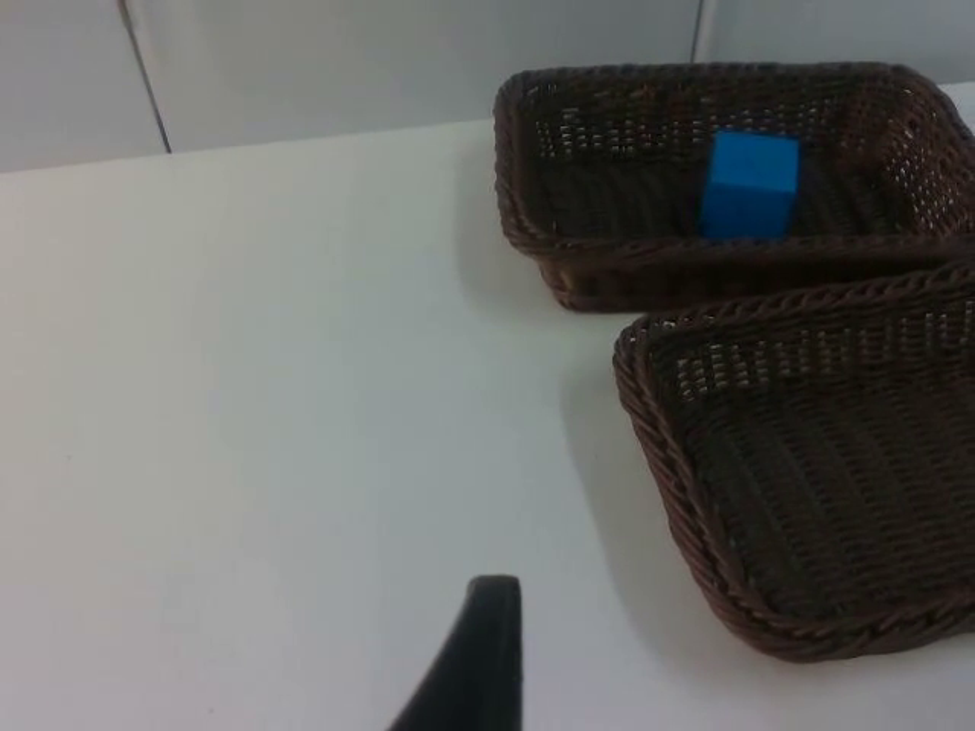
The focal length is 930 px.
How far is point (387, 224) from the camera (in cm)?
63.6
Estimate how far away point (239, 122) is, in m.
0.680
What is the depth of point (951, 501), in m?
0.466
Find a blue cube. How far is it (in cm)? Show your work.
Position in the image: (751, 183)
Endpoints: (707, 182), (796, 192)
Size in pixels = sqrt((796 - 707)**2 + (192 - 182)**2) = 90 px
True size ~ 5.1 cm
Distance from the camera = focal length * true size / size in pixels = 930 * 5.1 / 90 = 52.7 cm
